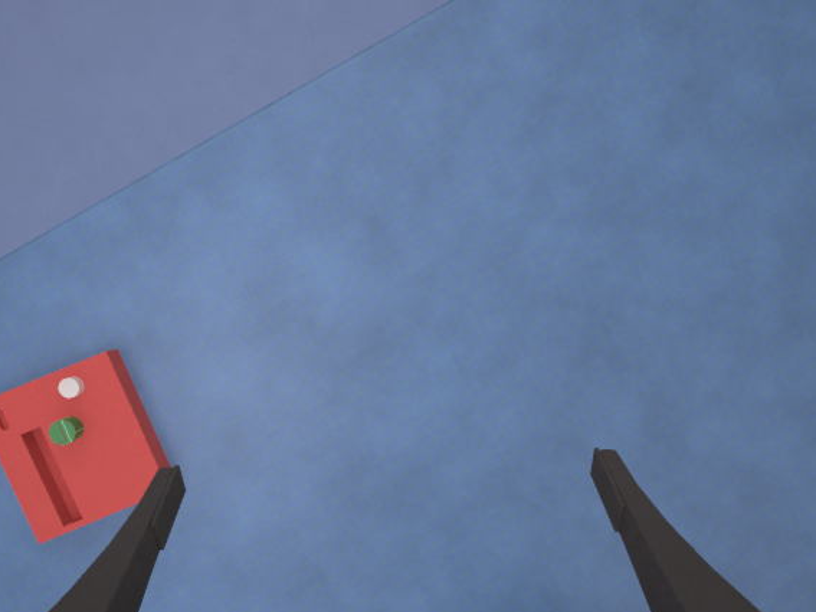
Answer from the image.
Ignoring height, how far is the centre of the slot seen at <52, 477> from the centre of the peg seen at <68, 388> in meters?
0.073

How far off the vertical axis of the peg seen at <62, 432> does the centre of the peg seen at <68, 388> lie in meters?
0.033

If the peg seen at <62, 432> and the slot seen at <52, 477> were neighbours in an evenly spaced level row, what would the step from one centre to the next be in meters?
0.041

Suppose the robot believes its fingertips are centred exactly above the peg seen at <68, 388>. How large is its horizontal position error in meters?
0.220

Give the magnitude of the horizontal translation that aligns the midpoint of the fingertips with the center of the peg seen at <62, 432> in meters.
0.229

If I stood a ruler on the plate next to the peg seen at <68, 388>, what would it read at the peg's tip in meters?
0.009

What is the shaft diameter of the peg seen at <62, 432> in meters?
0.019

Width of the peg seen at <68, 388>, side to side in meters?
0.015

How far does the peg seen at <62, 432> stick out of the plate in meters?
0.015

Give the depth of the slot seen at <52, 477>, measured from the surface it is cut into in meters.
0.017

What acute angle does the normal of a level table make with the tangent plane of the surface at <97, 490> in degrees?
90

